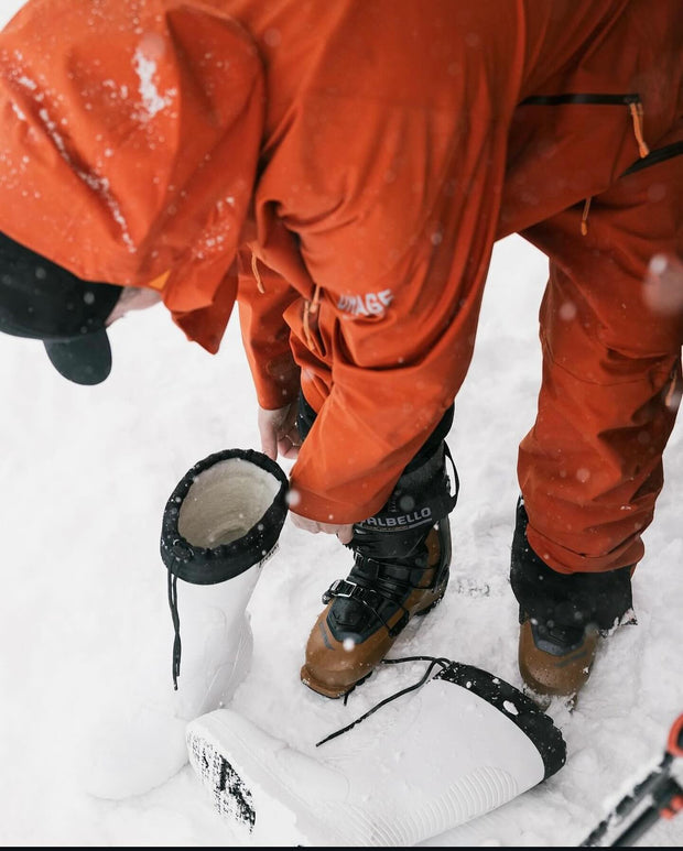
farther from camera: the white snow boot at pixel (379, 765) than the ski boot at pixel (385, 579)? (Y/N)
N
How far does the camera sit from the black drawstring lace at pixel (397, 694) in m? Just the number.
1.42
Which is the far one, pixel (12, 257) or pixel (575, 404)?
pixel (575, 404)
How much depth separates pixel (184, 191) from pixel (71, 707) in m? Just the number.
0.46
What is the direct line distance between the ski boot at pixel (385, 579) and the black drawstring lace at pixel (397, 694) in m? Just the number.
0.14
